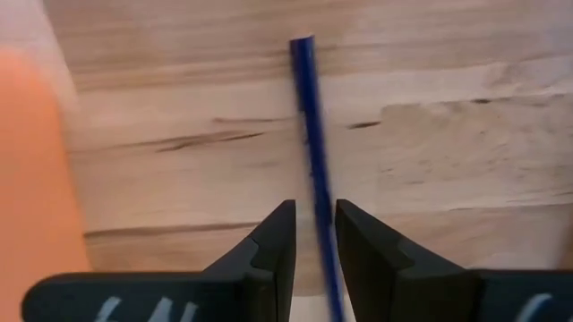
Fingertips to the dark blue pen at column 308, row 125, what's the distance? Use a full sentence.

From the fingertips, the distance to the dark blue pen at column 308, row 125 comes to 1.3 inches.

